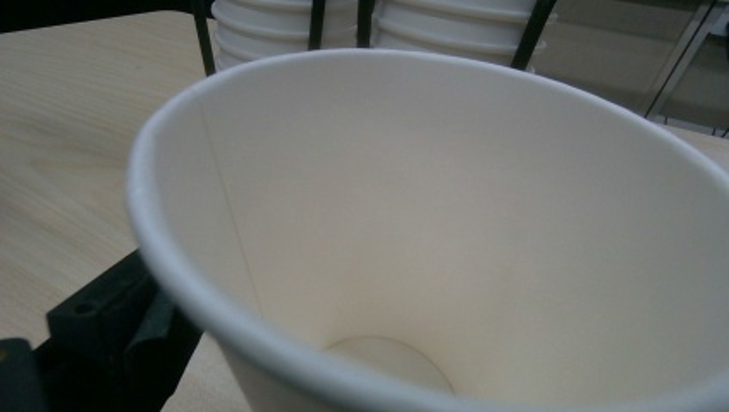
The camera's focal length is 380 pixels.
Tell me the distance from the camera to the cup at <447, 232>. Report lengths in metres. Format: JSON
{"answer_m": 0.10}
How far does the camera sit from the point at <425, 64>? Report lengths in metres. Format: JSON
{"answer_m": 0.08}
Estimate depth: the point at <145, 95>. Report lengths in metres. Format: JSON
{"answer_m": 0.32}
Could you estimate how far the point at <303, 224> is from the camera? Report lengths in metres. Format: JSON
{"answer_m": 0.09}
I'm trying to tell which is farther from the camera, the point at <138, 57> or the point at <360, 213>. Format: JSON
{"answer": "point at <138, 57>"}
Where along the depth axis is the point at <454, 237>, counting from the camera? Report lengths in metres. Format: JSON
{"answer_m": 0.10}
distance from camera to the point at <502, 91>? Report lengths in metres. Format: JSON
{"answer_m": 0.08}
